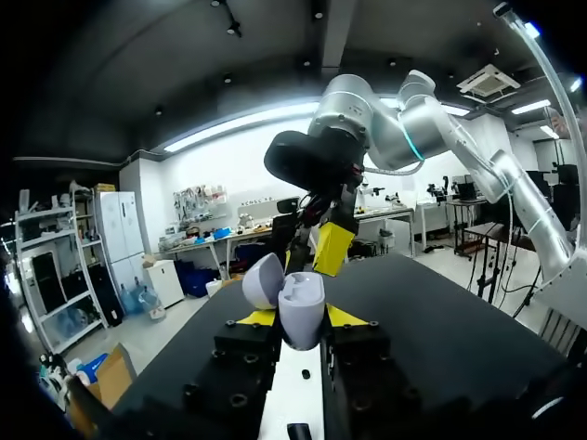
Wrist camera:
Is the point at (382,292) nearer the camera than the point at (382,235), or is it the reverse?
A. the point at (382,235) B. the point at (382,292)
B. the point at (382,292)
So how far away from us is the point at (448,211) in this picture?
A. 2.8 meters B. 4.9 meters
A. 2.8 meters
camera to the point at (150,230) distance pls
A. 0.3 meters B. 0.6 meters C. 1.3 meters D. 2.9 meters
D. 2.9 meters
does the point at (292,112) sit further than 2 meters away from the lens
A. Yes B. No
A. Yes
Can you measure the point at (382,292) to the point at (461,252)?
A. 4.2 meters B. 2.6 meters
B. 2.6 meters
Is the point at (350,179) or the point at (461,252) the nearer one?
A. the point at (461,252) B. the point at (350,179)
B. the point at (350,179)
